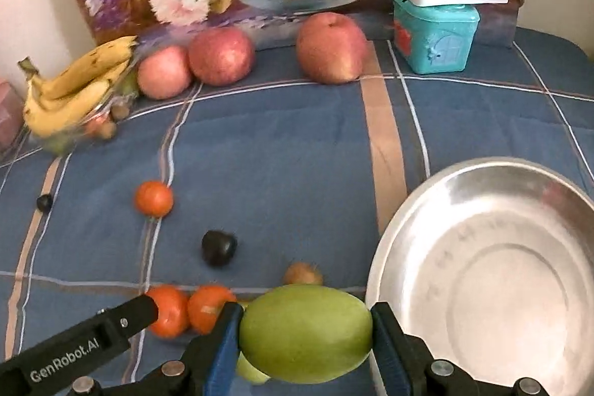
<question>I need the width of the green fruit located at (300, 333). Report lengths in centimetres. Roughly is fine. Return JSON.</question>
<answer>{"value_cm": 5}</answer>
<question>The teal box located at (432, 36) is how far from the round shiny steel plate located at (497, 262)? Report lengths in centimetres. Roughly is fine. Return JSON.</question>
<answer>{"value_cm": 23}</answer>
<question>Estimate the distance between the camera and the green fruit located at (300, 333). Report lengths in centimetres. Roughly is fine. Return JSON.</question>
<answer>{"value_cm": 10}</answer>
